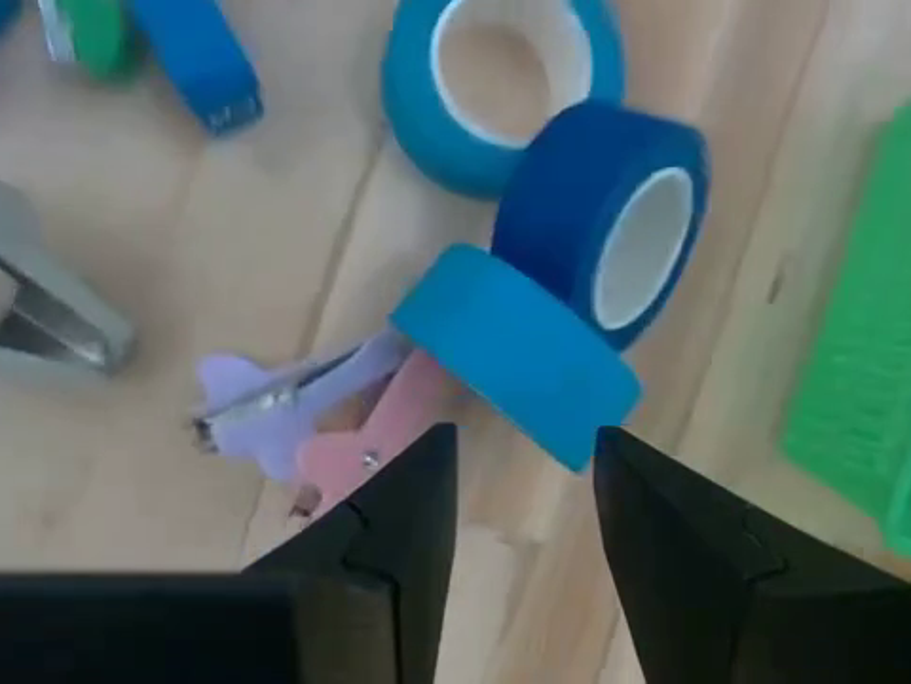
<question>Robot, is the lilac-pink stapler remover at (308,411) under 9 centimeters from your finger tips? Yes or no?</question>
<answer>yes</answer>
